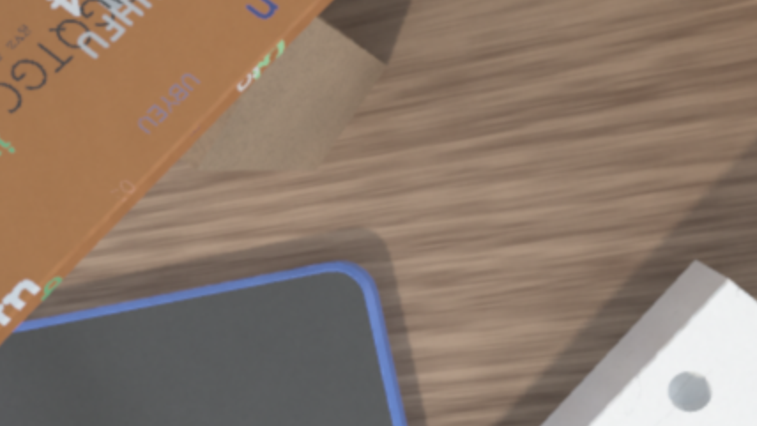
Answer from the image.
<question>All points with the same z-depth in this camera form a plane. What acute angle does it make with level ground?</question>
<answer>14°</answer>
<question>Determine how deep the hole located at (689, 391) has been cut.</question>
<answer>5 millimetres</answer>
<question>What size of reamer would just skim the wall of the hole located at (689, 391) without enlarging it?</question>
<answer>9 millimetres</answer>
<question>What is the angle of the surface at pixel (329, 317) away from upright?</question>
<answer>90°</answer>
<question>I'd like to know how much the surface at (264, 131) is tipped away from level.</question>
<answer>90°</answer>
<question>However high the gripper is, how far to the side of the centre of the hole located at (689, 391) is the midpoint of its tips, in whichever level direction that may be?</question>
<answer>58 millimetres</answer>
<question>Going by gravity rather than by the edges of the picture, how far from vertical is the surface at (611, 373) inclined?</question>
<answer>0°</answer>
